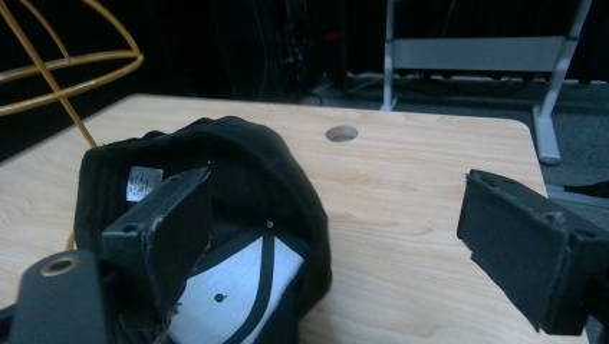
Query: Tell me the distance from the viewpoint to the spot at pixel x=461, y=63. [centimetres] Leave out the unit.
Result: 157.1
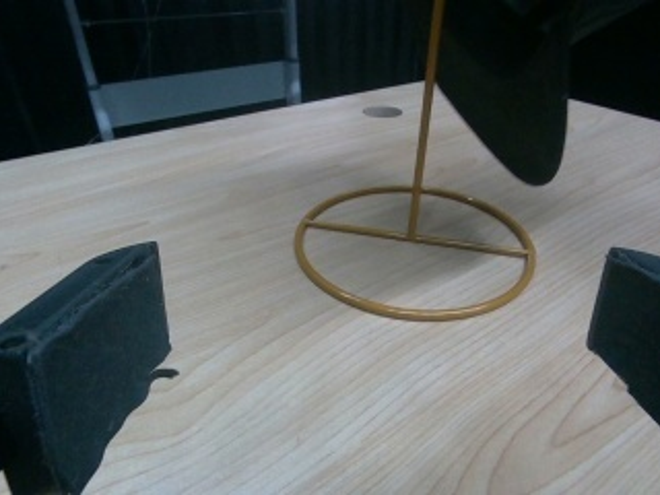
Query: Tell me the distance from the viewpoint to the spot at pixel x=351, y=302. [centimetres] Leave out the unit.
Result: 25.3
